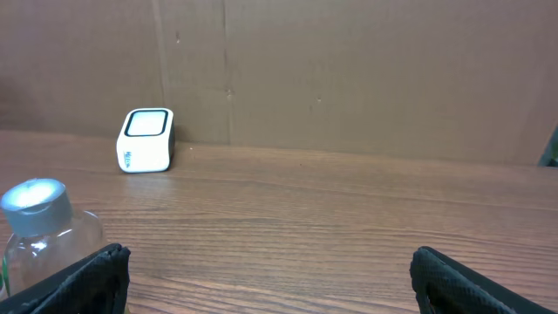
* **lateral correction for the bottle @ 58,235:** Left.
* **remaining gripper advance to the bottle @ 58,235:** 7 centimeters.
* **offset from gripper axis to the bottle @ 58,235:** 14 centimeters left, then 5 centimeters down.
